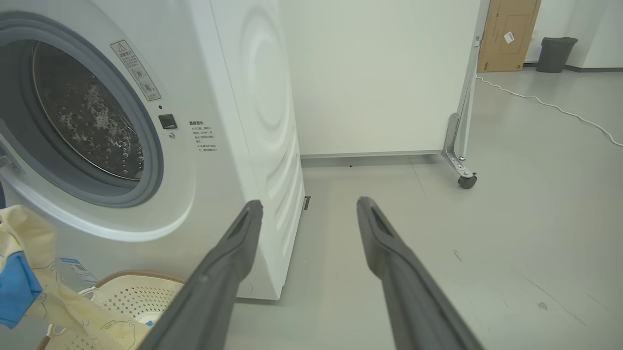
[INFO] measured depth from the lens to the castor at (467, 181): 0.868 m
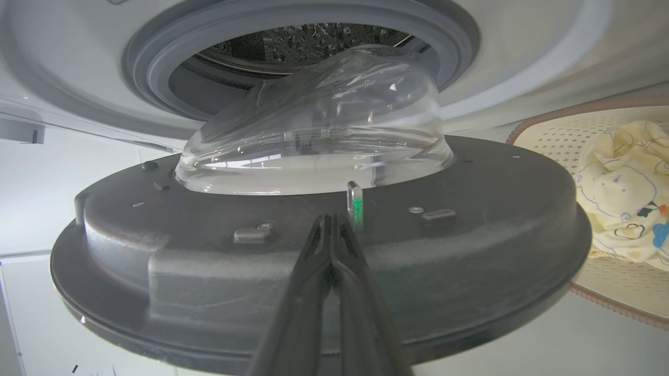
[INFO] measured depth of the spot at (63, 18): 0.136 m
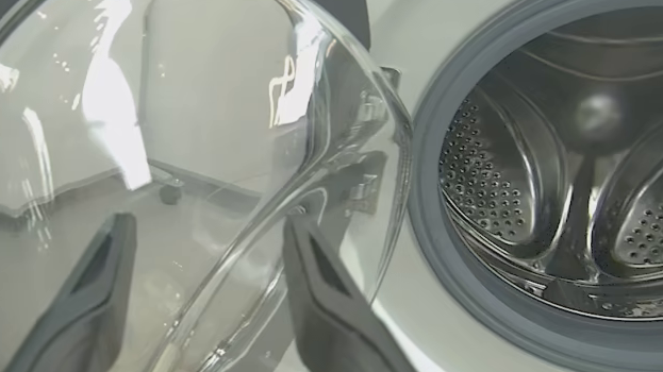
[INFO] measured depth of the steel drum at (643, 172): 0.752 m
